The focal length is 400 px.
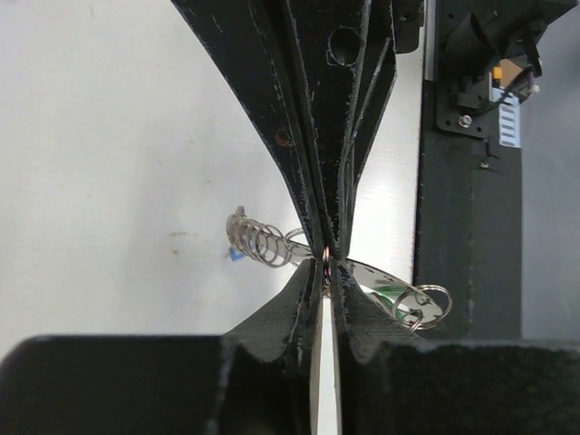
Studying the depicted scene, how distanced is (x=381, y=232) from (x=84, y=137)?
295mm

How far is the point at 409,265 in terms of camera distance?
39.8 centimetres

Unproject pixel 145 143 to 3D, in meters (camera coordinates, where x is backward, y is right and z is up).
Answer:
(-0.383, -0.134, 0.069)

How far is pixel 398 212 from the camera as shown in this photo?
1.334 ft

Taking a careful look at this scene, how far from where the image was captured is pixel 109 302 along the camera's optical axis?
35.5 cm

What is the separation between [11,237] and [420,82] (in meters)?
0.427

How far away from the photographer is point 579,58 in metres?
0.482

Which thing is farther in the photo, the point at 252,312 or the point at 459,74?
the point at 459,74

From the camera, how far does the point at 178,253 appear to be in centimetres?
37.0

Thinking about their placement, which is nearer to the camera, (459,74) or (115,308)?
(115,308)

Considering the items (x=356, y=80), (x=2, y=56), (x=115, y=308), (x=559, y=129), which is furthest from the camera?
(x=559, y=129)

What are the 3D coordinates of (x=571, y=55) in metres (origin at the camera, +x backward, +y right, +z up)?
(-0.481, 0.372, 0.215)

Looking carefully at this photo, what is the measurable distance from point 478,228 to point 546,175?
0.403 feet

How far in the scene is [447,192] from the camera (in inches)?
16.47

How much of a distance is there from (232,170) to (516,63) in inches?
14.91

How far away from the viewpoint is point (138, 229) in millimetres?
369

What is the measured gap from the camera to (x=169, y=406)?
3.1 cm
